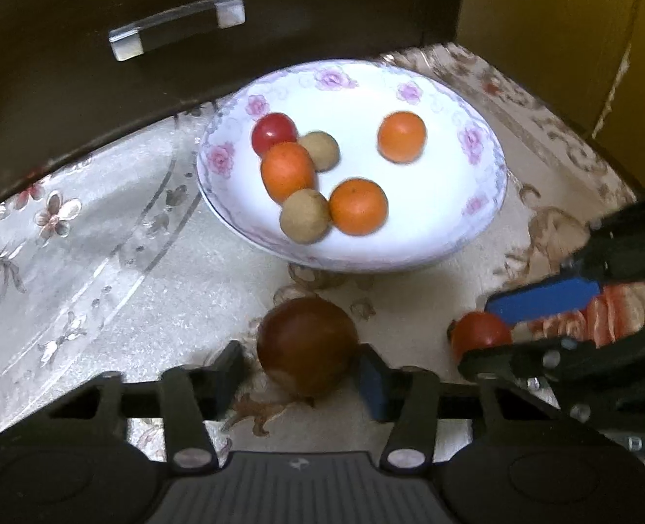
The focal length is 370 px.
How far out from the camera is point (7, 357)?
0.482ft

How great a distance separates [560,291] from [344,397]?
10.4cm

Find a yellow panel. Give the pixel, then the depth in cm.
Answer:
[563, 24], 48.4 cm

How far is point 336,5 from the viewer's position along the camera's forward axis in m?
0.23

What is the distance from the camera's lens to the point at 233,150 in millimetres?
212

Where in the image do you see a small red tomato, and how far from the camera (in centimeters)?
[478,333], 14.1 centimeters

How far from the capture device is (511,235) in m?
0.20

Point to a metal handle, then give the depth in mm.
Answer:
(176, 27), 179 mm

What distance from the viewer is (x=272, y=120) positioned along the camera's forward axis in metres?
0.20

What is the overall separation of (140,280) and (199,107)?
0.14 metres

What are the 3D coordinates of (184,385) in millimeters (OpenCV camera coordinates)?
(-38, 34, 92)

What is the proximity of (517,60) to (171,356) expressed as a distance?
2.806 ft

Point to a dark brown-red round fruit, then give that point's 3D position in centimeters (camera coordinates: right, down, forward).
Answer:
[306,345], at (-0.6, 3.1, 13.2)

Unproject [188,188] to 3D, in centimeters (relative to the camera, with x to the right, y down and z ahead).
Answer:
(-8.4, -4.7, 21.7)

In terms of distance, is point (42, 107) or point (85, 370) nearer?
point (85, 370)

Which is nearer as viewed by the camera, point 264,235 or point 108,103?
point 264,235

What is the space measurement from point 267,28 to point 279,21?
0.01m

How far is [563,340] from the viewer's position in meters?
0.10

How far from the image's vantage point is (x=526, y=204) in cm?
21.2

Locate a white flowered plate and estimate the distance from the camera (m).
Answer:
[442, 230], 0.184 m

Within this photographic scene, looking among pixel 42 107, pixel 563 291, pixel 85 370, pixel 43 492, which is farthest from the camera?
pixel 42 107

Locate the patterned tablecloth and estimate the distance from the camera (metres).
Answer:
[75, 269], 0.182 metres

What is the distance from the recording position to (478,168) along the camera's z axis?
0.652 ft
